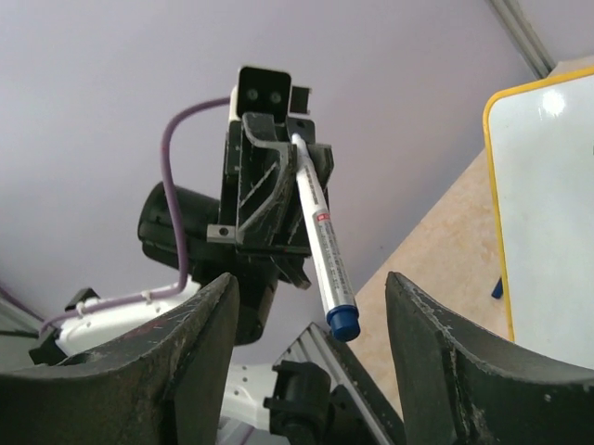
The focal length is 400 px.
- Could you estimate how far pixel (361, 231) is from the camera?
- 81.8 cm.
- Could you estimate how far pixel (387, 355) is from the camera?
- 60.2 cm.
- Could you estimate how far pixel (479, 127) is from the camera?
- 83.0 cm.
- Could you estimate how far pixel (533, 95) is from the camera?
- 31.3 cm.
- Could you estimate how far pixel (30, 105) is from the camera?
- 64.9 cm.
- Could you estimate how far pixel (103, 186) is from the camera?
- 69.6 cm.
